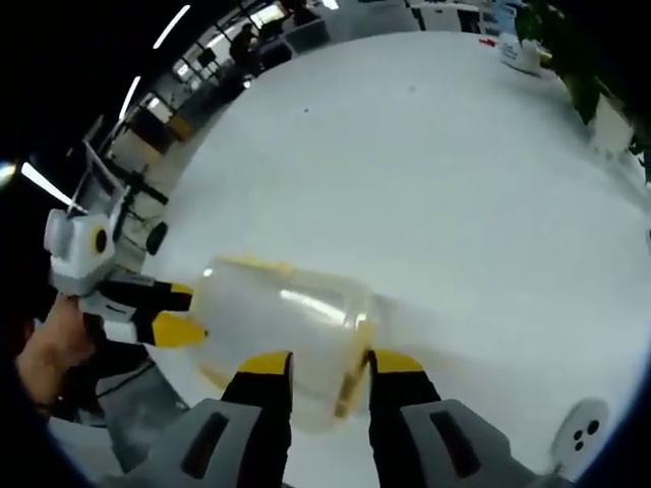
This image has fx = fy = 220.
- depth of point (177, 123): 308.7 cm
- depth of point (412, 219): 20.5 cm
- depth of point (191, 169): 55.3 cm
